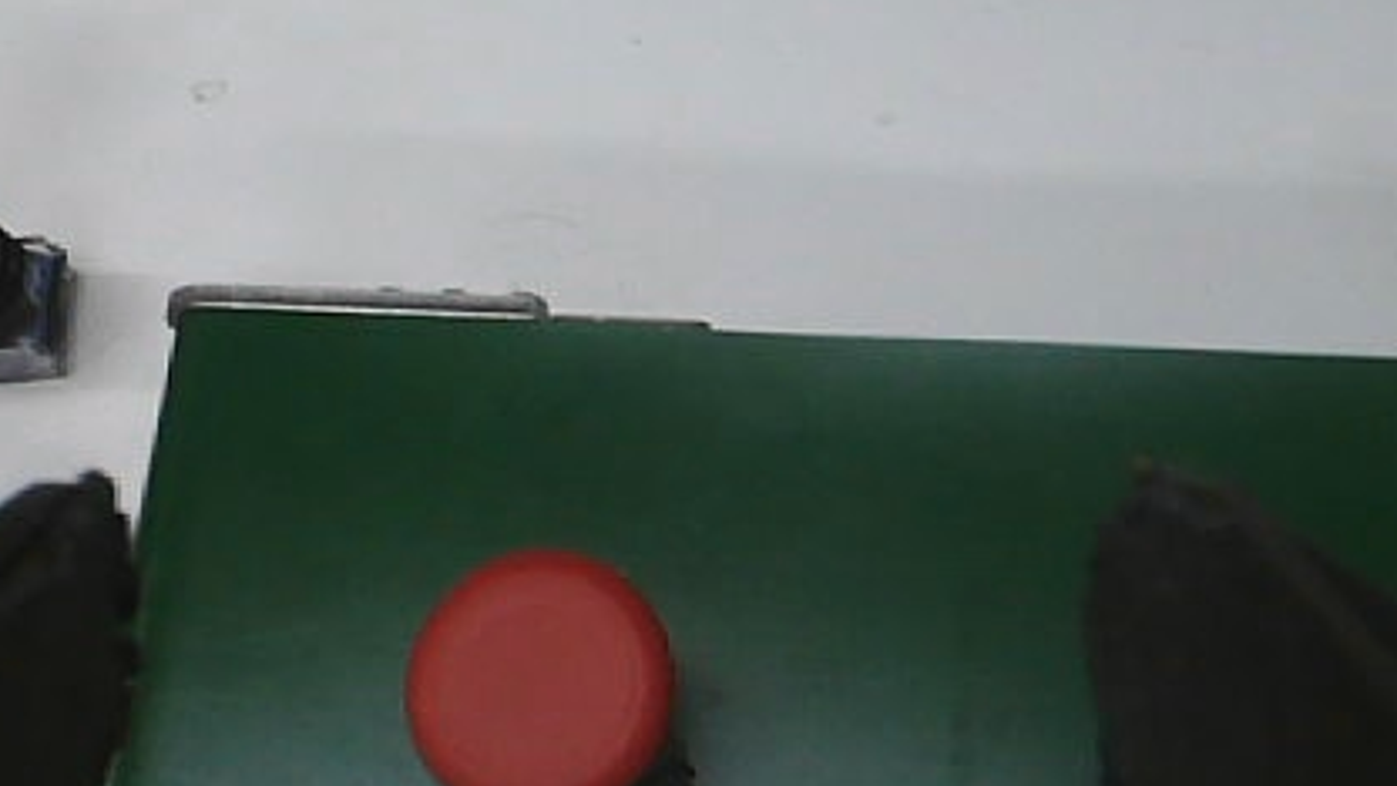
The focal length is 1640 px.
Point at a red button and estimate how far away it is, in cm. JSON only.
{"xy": [542, 660], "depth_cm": 24.9}
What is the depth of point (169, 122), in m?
0.438
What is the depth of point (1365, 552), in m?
0.307
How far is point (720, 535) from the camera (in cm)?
31.5
